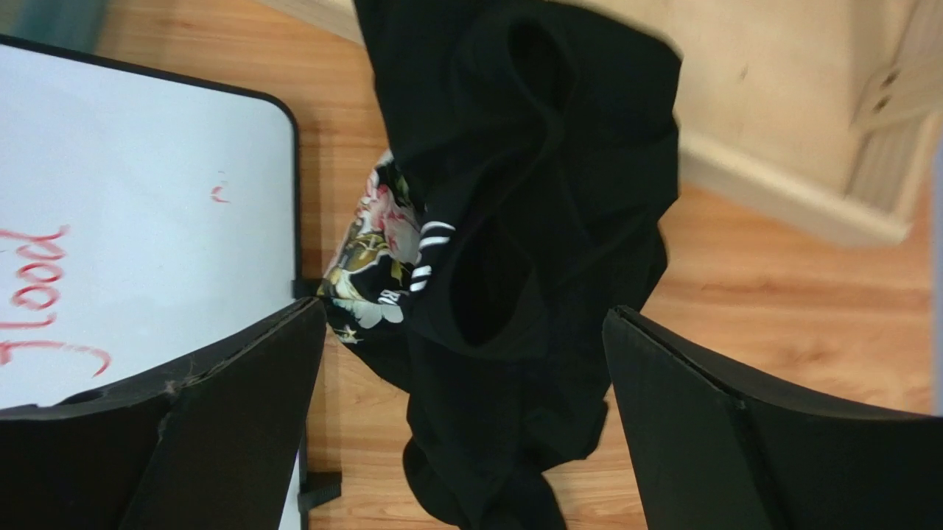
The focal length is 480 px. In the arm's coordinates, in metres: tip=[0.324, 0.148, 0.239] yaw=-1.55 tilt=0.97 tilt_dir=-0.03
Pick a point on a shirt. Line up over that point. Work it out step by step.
Shirt: at (532, 221)
Going straight down, the gripper lands at: (453, 313)
Error right in the image ≈ 0.047 m
Error up in the image ≈ 0.053 m
Image right, in the arm's axes = (cos(yaw), sin(yaw)) = (cos(-1.55), sin(-1.55)) = (0.021, -1.000)
Image up, in the arm's axes = (-sin(yaw), cos(yaw)) = (1.000, 0.021)
Move = error right × image right + error up × image up = 0.047 × (0.021, -1.000) + 0.053 × (1.000, 0.021) = (0.054, -0.046) m
Target = tip + move = (0.324, 0.148) + (0.054, -0.046) = (0.378, 0.102) m
Distance to move = √(0.054² + (-0.046)²) = 0.071 m
Lined up before the move (within 0.02 m)? 0.071 ≥ 0.02, so no
